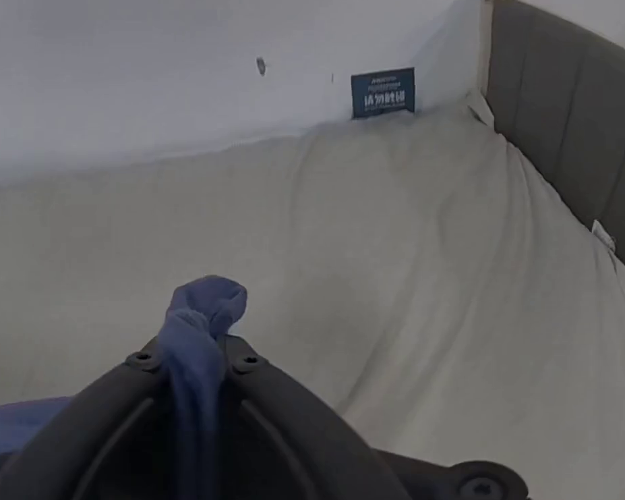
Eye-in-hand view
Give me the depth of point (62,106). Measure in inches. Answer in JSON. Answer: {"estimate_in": 32.3}
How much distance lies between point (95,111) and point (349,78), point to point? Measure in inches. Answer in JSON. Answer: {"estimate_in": 27.2}
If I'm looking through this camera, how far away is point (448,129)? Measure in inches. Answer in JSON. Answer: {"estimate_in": 35.6}
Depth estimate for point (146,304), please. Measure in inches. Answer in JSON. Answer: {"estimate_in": 23.1}
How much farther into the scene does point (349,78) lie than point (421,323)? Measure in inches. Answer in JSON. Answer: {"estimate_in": 15.5}
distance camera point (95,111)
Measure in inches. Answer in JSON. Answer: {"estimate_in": 33.6}
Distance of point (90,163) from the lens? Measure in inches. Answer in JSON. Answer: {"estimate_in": 37.8}
